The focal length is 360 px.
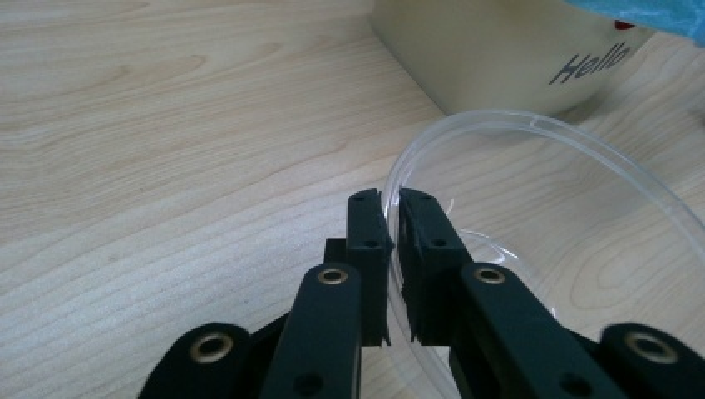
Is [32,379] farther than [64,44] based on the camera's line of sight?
No

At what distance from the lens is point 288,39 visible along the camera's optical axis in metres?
0.245

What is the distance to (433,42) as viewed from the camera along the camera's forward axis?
0.221 m

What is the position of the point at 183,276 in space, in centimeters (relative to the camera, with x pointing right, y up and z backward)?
(-6.9, -3.1, -14.7)

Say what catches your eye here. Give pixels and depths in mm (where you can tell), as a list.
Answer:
- clear plastic bowl (574, 206)
- cream bin (499, 57): 188 mm

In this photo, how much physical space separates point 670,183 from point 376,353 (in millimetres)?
238

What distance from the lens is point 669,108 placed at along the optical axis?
0.952 feet

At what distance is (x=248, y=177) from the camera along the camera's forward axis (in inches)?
7.07

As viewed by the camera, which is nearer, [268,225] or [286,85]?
[268,225]

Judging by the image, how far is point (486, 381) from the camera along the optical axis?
0.206ft

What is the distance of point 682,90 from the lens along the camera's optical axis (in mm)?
311

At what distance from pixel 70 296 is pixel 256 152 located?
9.9 cm

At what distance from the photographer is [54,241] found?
14.5 cm

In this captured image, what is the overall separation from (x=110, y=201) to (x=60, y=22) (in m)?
0.136

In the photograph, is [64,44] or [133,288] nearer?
[133,288]

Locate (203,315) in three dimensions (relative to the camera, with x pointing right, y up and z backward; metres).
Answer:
(-0.058, -0.045, -0.141)

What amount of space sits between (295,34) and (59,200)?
0.173 m

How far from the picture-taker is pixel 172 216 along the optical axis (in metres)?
0.160
